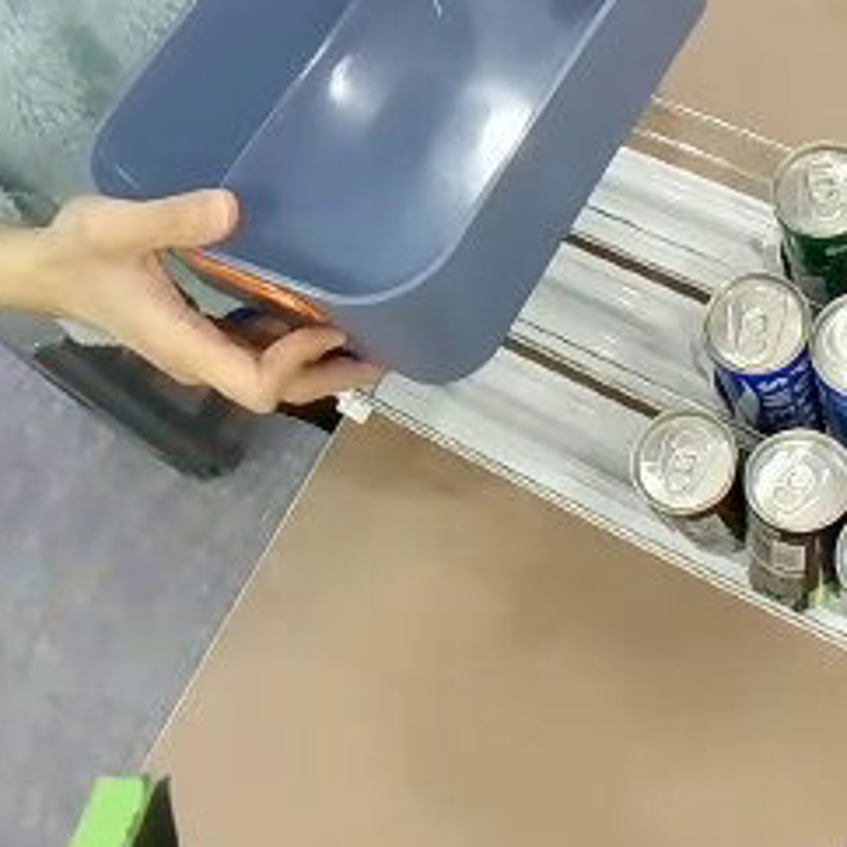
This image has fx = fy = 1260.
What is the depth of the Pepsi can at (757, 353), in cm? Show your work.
Real span ≈ 4.6 cm
Edges: (709, 358), (806, 349)
Span in pixels = √((806 - 709)² + (358 - 349)²) = 97 px
Depth = focal length × real span / span in pixels = 1260 × 4.6 / 97 = 59.8 cm
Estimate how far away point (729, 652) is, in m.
0.679
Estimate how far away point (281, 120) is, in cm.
63.9
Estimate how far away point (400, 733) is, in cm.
71.8
